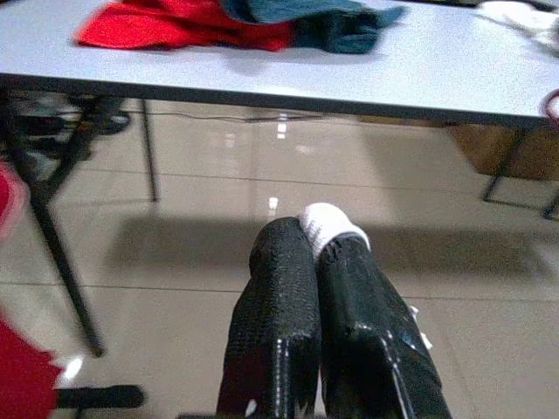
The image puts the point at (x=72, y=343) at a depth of 848mm.
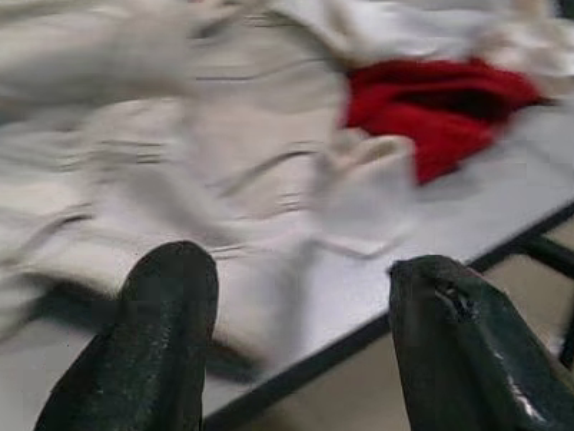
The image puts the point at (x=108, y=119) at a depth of 298mm.
